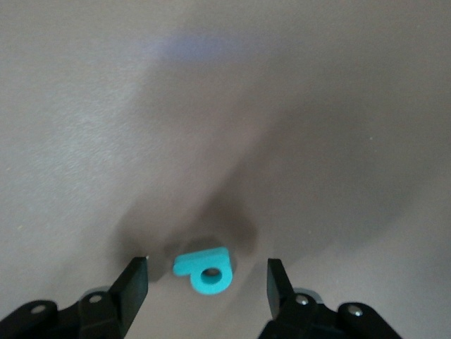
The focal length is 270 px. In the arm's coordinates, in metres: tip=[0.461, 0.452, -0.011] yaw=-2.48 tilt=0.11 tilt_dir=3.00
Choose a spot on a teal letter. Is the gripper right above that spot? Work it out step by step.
Teal letter: at (204, 270)
Spot straight below the gripper: (209, 270)
Error right in the image ≈ -0.003 m
Error up in the image ≈ 0.003 m
Image right, in the arm's axes = (cos(yaw), sin(yaw)) = (cos(-2.48), sin(-2.48)) = (-0.789, -0.614)
Image up, in the arm's axes = (-sin(yaw), cos(yaw)) = (0.614, -0.789)
Move = error right * image right + error up * image up = -0.003 * (-0.789, -0.614) + 0.003 * (0.614, -0.789) = (0.004, -0.001) m
Goal = tip + move = (0.461, 0.452) + (0.004, -0.001) = (0.465, 0.451) m
Length of the move = sqrt(0.004^2 + (-0.001)^2) = 0.004 m
Lined up (within 0.02 m)? 0.004 < 0.02, so yes
